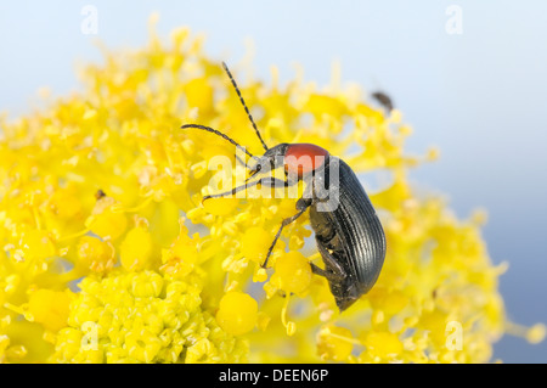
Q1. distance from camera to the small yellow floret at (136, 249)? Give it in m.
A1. 0.056 m.

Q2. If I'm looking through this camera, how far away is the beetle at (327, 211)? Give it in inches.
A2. 2.3 in.

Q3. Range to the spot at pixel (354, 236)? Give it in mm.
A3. 57 mm.

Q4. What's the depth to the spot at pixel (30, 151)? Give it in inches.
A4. 2.4 in.

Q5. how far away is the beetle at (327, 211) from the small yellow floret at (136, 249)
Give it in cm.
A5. 1.0 cm.

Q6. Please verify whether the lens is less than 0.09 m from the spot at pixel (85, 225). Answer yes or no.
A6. Yes.

